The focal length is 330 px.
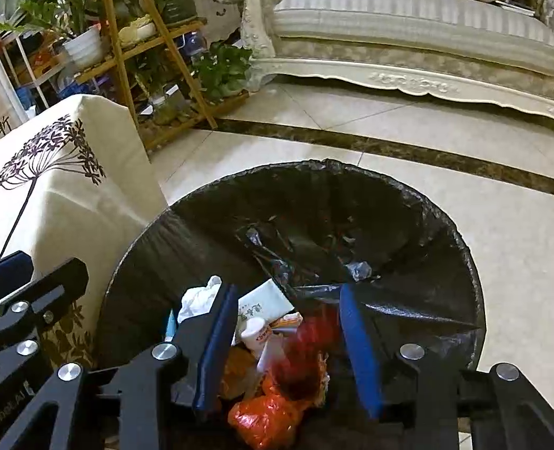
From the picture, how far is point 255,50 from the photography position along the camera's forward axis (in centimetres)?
140.5

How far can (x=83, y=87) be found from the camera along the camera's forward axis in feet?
3.978

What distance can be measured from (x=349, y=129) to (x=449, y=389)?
128.9 cm

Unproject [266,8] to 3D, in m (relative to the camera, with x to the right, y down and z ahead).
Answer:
(-0.056, -0.974, 1.233)

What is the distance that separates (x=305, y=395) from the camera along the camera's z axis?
212mm

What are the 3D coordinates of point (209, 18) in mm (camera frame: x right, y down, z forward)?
(-516, -1511, 2011)

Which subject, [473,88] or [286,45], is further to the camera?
[286,45]

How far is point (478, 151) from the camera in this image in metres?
1.056

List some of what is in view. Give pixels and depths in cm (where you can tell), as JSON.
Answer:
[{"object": "red ribbon", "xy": [307, 345]}, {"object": "table", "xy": [41, 197], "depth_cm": 20.4}, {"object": "orange bag", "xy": [268, 418], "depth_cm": 19.9}]

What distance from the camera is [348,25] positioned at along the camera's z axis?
1112 millimetres

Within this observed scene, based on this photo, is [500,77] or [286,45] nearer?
[500,77]

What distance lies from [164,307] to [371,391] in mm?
232

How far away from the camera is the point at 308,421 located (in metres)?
0.212

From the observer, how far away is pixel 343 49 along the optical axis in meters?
1.234

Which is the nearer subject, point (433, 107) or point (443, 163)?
point (443, 163)

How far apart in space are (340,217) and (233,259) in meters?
0.111

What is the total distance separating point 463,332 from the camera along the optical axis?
0.165 metres

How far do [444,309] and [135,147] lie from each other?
0.464 m
